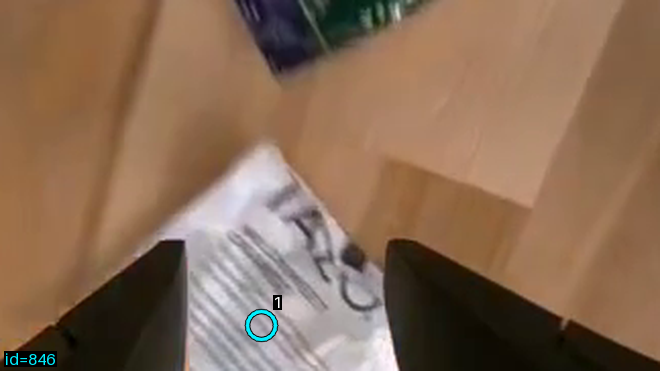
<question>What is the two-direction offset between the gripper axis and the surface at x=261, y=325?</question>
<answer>0.2 inches to the left, then 1.4 inches down</answer>
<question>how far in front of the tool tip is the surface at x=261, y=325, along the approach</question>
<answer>1.4 inches</answer>
